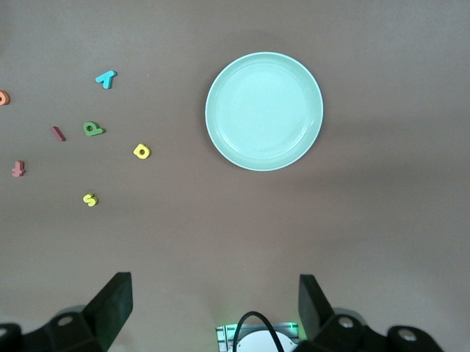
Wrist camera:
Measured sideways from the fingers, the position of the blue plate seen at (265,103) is six centimetres right.
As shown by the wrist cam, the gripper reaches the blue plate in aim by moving up.
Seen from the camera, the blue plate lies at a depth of forty-nine centimetres.
